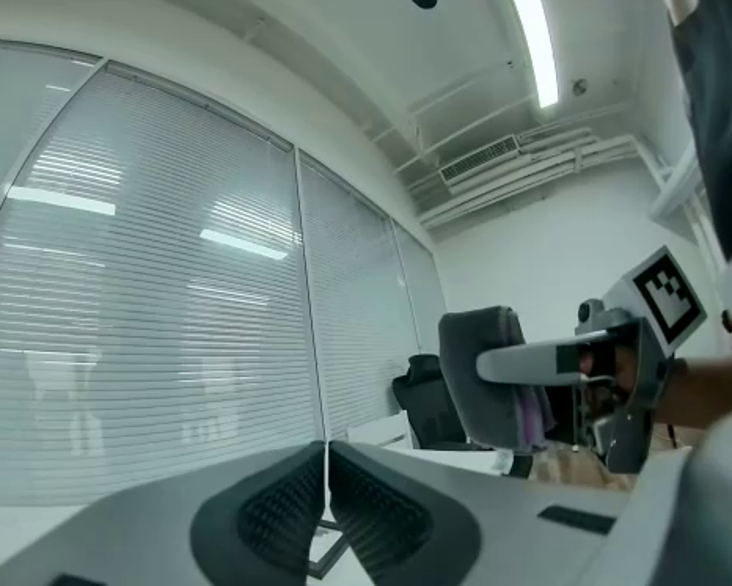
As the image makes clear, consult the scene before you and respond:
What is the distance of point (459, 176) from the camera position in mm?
2424

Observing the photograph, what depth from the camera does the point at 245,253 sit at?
2.541 feet

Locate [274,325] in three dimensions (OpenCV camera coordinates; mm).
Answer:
(-322, 113, 784)

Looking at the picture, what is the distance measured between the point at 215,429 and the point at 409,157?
3045mm

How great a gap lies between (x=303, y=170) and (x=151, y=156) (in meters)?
0.822

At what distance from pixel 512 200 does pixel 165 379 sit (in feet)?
11.346

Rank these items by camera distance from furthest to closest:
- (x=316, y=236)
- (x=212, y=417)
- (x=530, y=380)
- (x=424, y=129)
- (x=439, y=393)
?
1. (x=424, y=129)
2. (x=439, y=393)
3. (x=316, y=236)
4. (x=212, y=417)
5. (x=530, y=380)

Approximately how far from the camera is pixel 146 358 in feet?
1.362

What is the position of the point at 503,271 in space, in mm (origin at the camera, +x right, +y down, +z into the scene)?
(1546, -269, 2582)

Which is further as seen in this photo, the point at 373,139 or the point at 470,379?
the point at 373,139

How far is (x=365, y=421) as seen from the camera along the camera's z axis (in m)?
1.020

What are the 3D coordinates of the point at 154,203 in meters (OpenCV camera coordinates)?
(-0.621, -0.299, 0.534)

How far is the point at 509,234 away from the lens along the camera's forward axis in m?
2.625

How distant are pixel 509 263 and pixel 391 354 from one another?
200.3 centimetres

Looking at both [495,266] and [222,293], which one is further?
[495,266]

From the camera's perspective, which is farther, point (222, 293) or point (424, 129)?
point (424, 129)

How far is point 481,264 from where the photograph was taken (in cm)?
271.4

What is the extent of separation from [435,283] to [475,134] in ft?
5.670

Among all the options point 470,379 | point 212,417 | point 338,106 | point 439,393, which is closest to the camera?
point 470,379

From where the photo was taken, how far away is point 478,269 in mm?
2721

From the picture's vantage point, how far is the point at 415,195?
294.6 cm

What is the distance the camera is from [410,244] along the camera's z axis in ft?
7.627

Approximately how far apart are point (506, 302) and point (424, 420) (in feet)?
5.961
